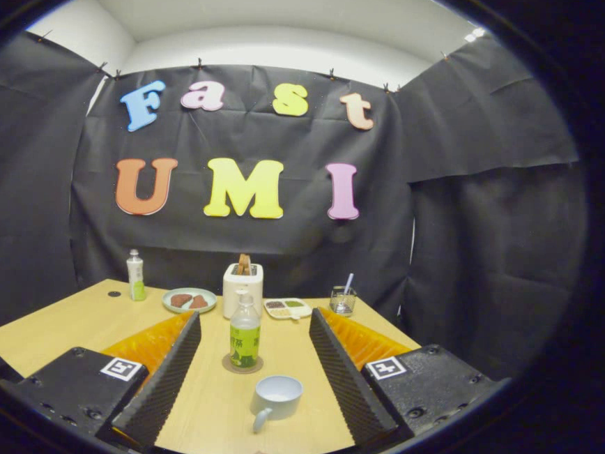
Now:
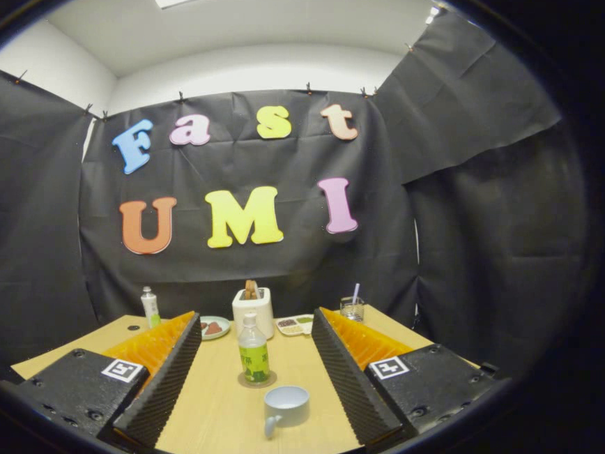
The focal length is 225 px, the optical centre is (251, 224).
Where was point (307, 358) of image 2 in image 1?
[296, 346]
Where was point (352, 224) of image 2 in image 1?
[354, 212]
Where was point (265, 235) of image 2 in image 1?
[264, 210]
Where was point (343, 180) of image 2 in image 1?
[352, 168]
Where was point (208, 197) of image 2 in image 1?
[211, 163]
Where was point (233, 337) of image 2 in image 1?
[219, 314]
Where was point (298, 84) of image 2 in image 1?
[322, 68]
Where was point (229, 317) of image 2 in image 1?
[217, 292]
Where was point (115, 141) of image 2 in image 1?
[123, 99]
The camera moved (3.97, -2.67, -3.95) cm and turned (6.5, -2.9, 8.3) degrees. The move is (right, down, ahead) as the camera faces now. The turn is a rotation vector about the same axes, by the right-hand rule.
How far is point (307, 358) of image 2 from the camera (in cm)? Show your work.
In image 1: (296, 346)
Lens distortion: too large to triangulate
Depth ≈ 48.8 cm
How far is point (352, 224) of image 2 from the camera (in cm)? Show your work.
In image 1: (354, 212)
Lens distortion: too large to triangulate
Depth ≈ 100.0 cm
